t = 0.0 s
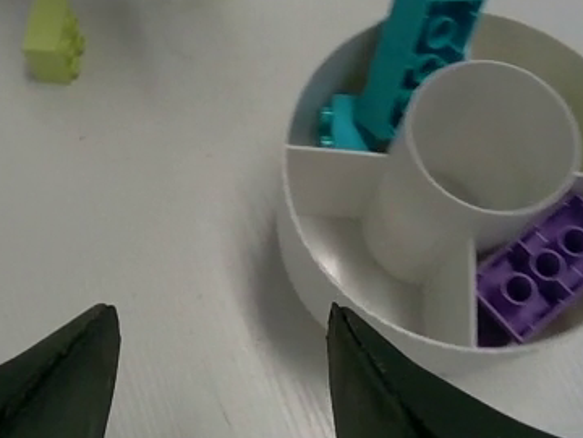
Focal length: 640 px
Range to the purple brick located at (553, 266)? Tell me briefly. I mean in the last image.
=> About 259 mm.
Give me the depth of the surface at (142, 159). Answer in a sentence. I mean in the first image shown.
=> I'd estimate 347 mm.
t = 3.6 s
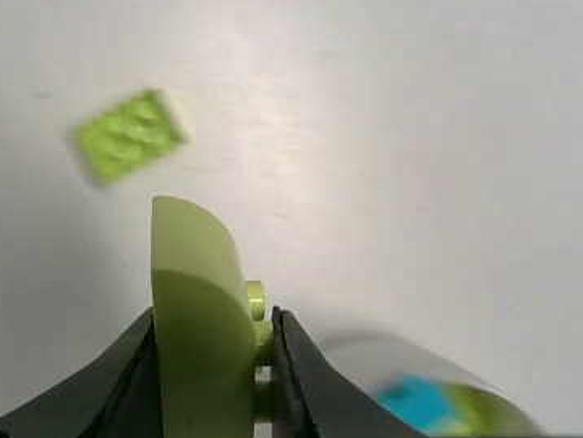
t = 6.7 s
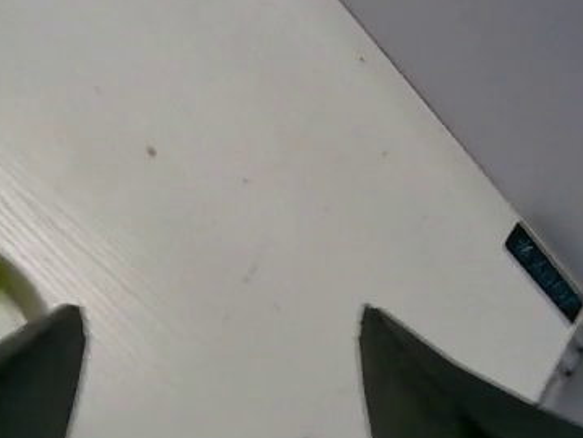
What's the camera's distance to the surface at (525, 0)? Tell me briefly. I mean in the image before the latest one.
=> Roughly 356 mm from the viewpoint.
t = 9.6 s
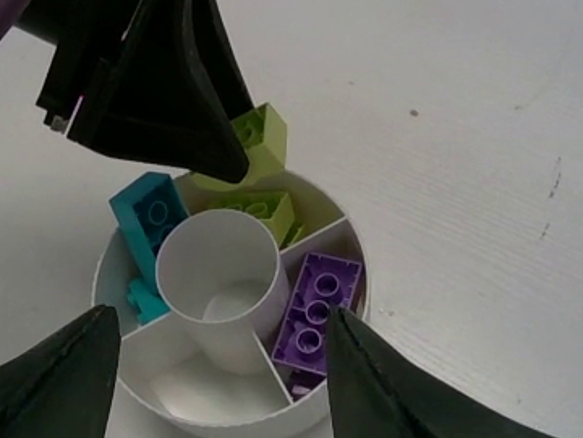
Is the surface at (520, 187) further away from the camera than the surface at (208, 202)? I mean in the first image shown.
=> no
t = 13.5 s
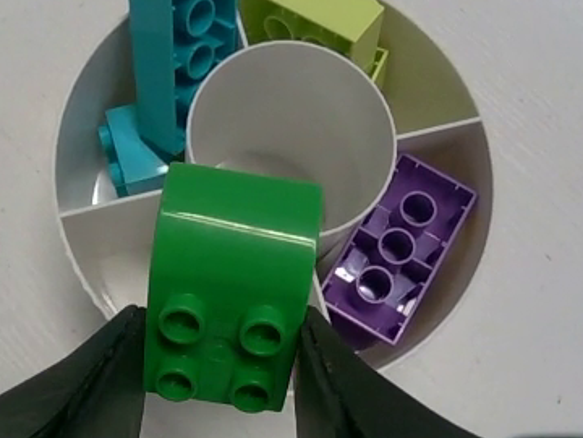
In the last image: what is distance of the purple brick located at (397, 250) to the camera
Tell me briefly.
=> About 229 mm.
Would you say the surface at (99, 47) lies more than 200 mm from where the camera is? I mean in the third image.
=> yes
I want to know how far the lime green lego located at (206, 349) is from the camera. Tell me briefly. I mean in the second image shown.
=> Around 125 mm.
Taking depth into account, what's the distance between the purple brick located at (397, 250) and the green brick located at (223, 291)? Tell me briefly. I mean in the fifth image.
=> About 107 mm.
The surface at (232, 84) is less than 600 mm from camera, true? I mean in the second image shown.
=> yes
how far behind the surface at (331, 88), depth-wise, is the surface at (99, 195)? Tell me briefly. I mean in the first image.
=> Around 48 mm deeper.
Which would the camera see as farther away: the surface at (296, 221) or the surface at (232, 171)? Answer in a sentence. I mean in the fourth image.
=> That would be the surface at (296, 221).
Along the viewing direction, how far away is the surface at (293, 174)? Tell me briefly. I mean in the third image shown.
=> Looks like 491 mm.
